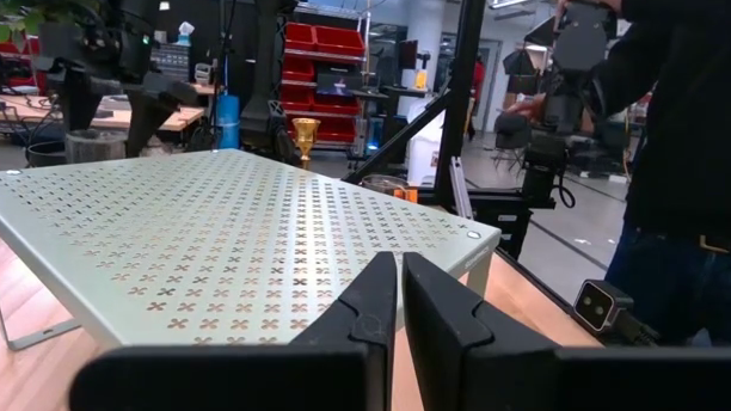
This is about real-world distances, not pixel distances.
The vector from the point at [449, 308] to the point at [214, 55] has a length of 204.2in.
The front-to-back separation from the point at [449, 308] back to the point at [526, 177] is 32.2in.
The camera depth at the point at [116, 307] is 5.8in.
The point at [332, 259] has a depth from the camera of 8.0in.
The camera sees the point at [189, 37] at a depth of 180.8in.
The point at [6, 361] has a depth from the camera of 12.0in.
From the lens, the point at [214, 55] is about 180.4in away.
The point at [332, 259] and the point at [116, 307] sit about 3.8in from each other.
